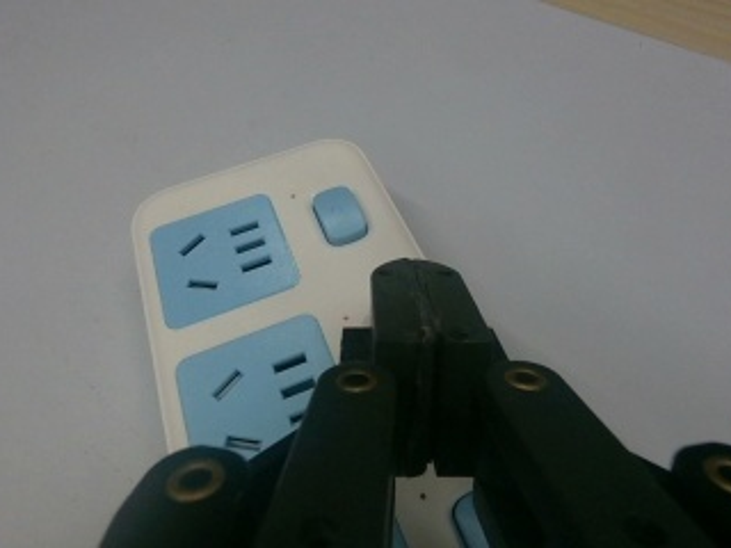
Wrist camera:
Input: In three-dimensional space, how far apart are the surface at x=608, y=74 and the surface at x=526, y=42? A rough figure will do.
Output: About 39 millimeters
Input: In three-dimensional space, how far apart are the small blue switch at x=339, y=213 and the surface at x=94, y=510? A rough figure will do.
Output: About 96 millimeters
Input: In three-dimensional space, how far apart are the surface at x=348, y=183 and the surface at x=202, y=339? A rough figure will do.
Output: About 58 millimeters
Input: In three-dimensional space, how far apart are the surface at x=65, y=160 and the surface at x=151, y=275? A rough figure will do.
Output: About 103 millimeters
